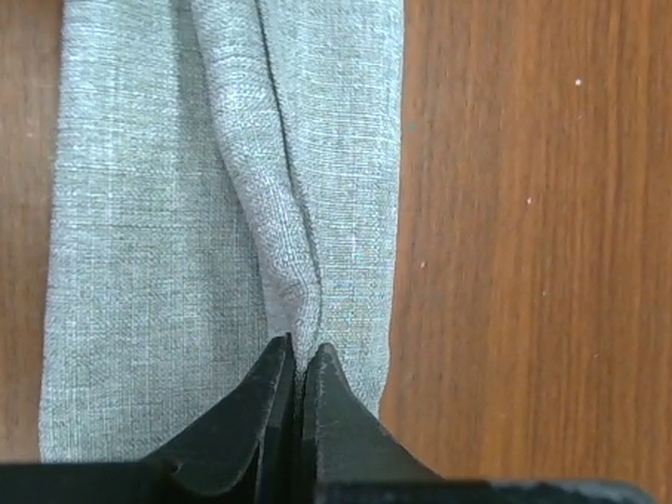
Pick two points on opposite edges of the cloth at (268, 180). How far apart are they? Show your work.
True size ≈ 9.6 cm
Opposite edges: (56, 177), (397, 182)
Apparent size = √((397 − 56)² + (182 − 177)²) = 341 px
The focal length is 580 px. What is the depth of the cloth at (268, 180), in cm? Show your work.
Distance = focal length × true size ÷ apparent size = 580 × 9.6 ÷ 341 = 16.3 cm
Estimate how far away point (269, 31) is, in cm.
16.4
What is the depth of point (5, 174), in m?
0.159
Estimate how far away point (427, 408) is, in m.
0.202
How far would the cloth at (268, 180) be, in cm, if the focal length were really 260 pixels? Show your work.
Distance = focal length × true size ÷ apparent size = 260 × 9.6 ÷ 341 = 7.3 cm
